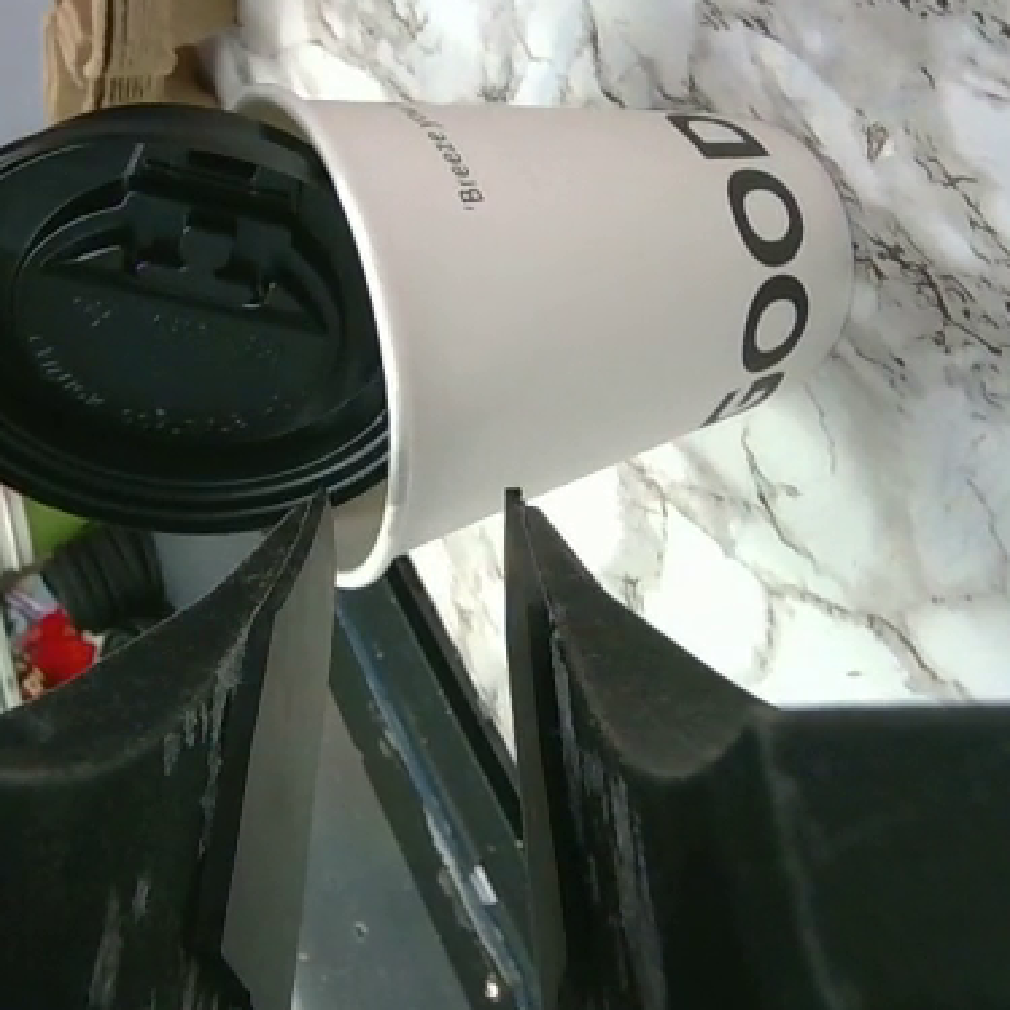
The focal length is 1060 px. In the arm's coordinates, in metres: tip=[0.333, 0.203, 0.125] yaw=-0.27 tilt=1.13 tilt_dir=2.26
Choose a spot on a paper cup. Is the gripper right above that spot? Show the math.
Paper cup: at (599, 281)
Where the gripper would land: (937, 398)
Gap right in the image ≈ -0.014 m
Gap up in the image ≈ 0.028 m
Image right, in the arm's axes = (cos(yaw), sin(yaw)) = (cos(-0.27), sin(-0.27)) = (0.964, -0.267)
Image up, in the arm's axes = (-sin(yaw), cos(yaw)) = (0.267, 0.964)
Move = gap right × image right + gap up × image up = -0.014 × (0.964, -0.267) + 0.028 × (0.267, 0.964) = (-0.006, 0.031) m
New position = tip + move = (0.333, 0.203) + (-0.006, 0.031) = (0.327, 0.234) m
Length of the move = √((-0.006)² + 0.031²) = 0.032 m
Lined up (within 0.02 m)? 0.032 ≥ 0.02, so no
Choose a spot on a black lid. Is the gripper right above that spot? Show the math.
Black lid: at (133, 321)
Where the gripper would land: (937, 398)
Gap right in the image ≈ -0.054 m
Gap up in the image ≈ 0.021 m
Image right, in the arm's axes = (cos(yaw), sin(yaw)) = (cos(-0.27), sin(-0.27)) = (0.964, -0.267)
Image up, in the arm's axes = (-sin(yaw), cos(yaw)) = (0.267, 0.964)
Move = gap right × image right + gap up × image up = -0.054 × (0.964, -0.267) + 0.021 × (0.267, 0.964) = (-0.046, 0.035) m
New position = tip + move = (0.333, 0.203) + (-0.046, 0.035) = (0.287, 0.238) m
Length of the move = √((-0.046)² + 0.035²) = 0.058 m
Lined up (within 0.02 m)? 0.058 ≥ 0.02, so no
